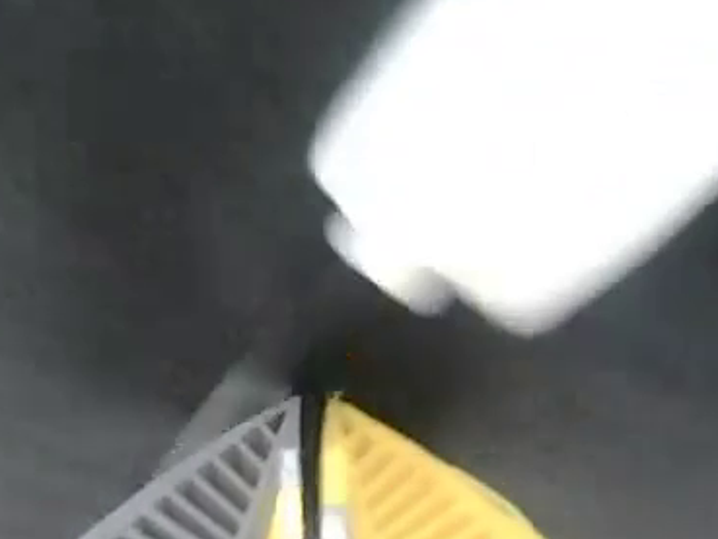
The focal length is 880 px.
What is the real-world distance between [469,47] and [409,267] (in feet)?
0.081

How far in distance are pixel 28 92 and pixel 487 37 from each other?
5.4 cm

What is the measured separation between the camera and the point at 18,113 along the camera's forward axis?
0.101 meters

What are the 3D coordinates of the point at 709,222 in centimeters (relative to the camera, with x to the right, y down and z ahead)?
(4.0, -0.5, 10.1)

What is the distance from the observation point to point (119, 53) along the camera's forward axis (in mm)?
98

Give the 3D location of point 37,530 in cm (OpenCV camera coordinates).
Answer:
(-4.6, 3.7, 12.5)

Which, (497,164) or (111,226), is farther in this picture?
(111,226)

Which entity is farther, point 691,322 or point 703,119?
point 691,322

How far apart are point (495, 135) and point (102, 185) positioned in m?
0.049

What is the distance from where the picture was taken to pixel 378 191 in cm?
8.6

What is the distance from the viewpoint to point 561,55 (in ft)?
0.244

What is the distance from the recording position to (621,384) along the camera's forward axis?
4.35 inches

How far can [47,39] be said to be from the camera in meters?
0.098

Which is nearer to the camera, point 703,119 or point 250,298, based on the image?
point 703,119

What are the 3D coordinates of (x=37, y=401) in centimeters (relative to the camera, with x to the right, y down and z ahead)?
(-4.2, 1.7, 11.7)

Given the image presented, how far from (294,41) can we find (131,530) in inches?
2.23

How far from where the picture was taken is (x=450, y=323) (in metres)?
0.109

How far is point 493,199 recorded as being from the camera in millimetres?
81

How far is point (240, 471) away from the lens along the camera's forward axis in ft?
0.366

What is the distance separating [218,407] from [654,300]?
5.6cm
